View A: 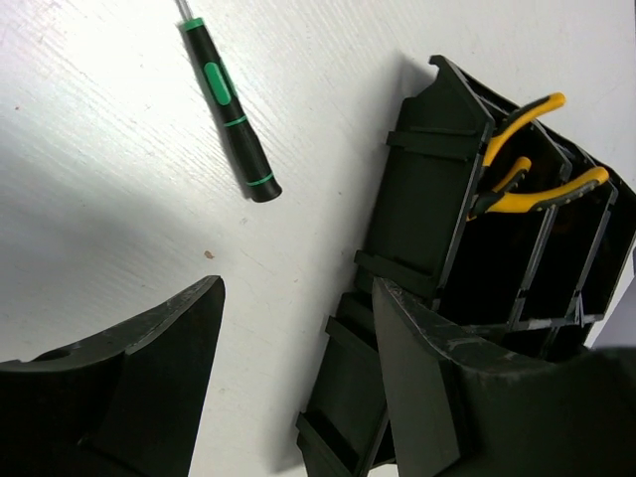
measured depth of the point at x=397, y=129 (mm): 284
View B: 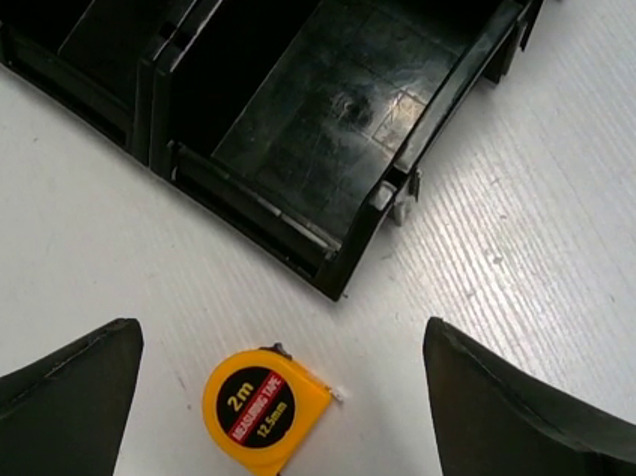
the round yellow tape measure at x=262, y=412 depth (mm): 282
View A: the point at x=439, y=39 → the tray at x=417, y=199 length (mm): 124
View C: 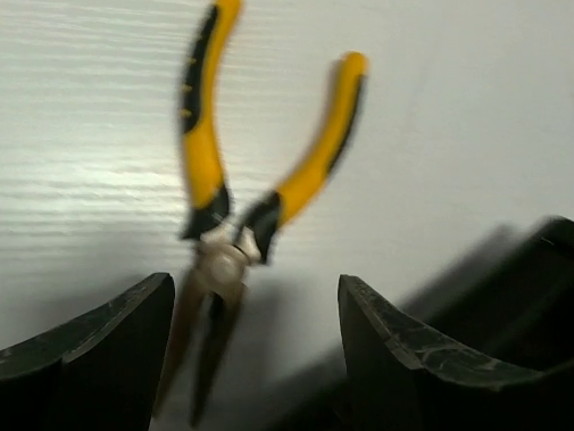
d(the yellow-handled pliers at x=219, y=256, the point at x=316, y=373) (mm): 70
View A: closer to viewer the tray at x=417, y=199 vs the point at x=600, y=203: tray at x=417, y=199
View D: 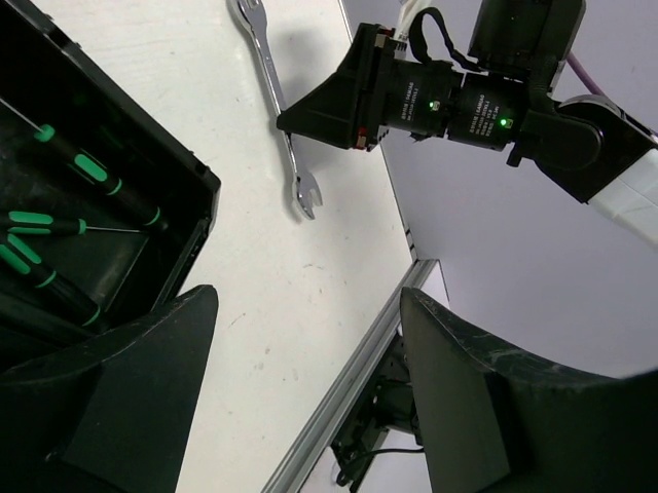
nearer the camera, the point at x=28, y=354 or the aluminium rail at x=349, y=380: point at x=28, y=354
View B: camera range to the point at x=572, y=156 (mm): 303
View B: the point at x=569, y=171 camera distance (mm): 302
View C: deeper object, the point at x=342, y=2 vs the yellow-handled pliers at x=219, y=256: point at x=342, y=2
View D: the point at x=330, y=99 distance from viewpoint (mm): 357
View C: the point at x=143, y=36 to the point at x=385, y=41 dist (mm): 110
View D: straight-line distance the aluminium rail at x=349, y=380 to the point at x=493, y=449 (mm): 445
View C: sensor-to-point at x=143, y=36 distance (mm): 174
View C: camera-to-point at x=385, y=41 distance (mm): 214
